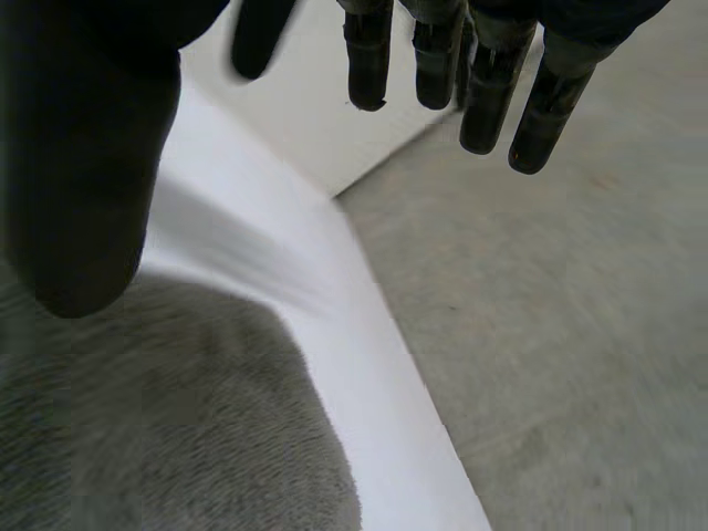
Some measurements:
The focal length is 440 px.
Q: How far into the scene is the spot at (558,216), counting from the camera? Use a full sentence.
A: The range from the camera to the spot at (558,216) is 27.4in.
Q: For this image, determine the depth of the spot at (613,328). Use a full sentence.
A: The distance between the camera and the spot at (613,328) comes out to 23.7in.
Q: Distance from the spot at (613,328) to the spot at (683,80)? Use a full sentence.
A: The distance from the spot at (683,80) to the spot at (613,328) is 16.0in.
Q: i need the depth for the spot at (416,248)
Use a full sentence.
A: Seen from the camera, the spot at (416,248) lies at a depth of 32.1in.
